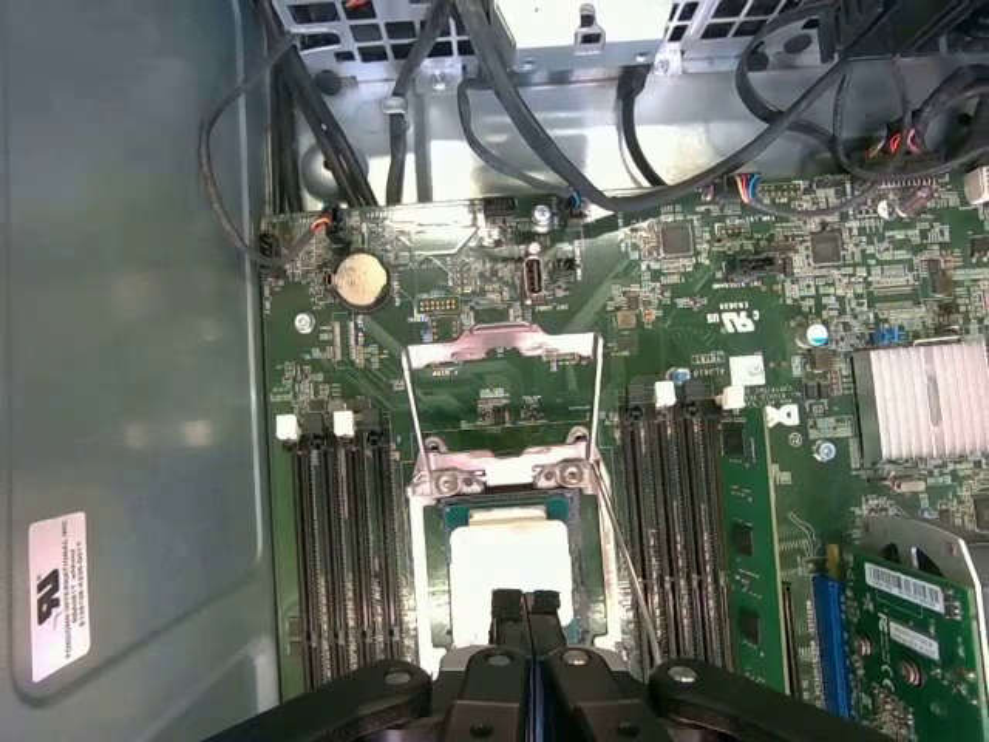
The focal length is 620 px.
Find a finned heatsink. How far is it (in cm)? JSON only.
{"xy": [926, 399], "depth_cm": 22.2}
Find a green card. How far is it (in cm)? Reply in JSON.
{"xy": [904, 620], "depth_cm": 18.3}
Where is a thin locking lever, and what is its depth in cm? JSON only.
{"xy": [638, 594], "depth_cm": 22.5}
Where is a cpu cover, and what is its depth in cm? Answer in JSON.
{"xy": [502, 348], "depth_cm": 23.5}
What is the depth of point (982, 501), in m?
0.229
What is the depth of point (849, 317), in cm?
23.6
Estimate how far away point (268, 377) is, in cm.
23.5
